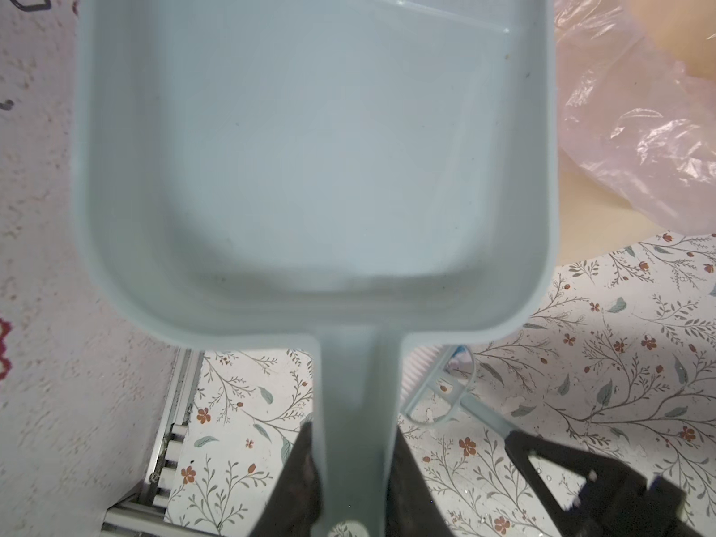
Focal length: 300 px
How far away does pixel x=281, y=425 sit from the point where this was shot? Give it in mm.
About 377 mm.
Under 30 mm from the camera, pixel x=424, y=342? (Y/N)
N.
Does the camera see pixel x=526, y=442 at a greater distance than pixel x=688, y=441? (Y/N)
N.
what depth is pixel x=368, y=265 at
Give it in mm.
About 96 mm.
distance from camera to pixel x=406, y=178? Give it in mm.
About 98 mm.
